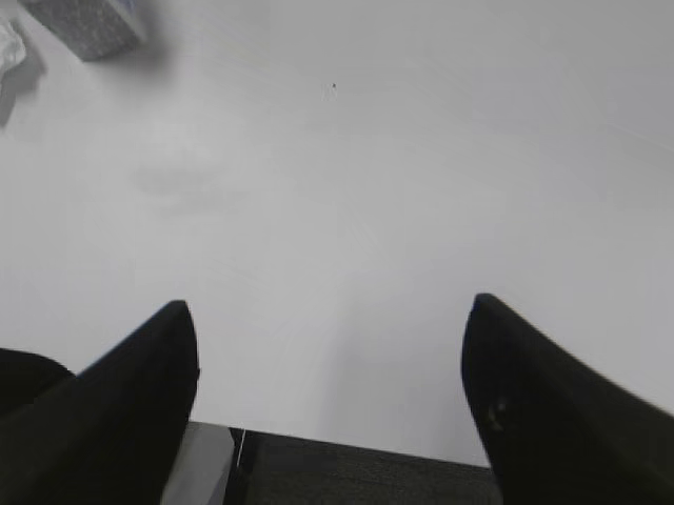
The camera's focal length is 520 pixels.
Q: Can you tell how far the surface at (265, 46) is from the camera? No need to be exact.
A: 32 cm
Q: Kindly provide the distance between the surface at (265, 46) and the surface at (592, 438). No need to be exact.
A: 30 cm
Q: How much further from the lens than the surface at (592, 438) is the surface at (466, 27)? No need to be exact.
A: 26 cm
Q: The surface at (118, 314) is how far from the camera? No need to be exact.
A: 31 cm
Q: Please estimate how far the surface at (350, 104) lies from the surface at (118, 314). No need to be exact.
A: 19 cm
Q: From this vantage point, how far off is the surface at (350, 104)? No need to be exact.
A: 32 cm
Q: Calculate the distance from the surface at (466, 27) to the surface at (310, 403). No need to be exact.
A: 25 cm
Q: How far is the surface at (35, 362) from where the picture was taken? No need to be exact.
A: 31 cm
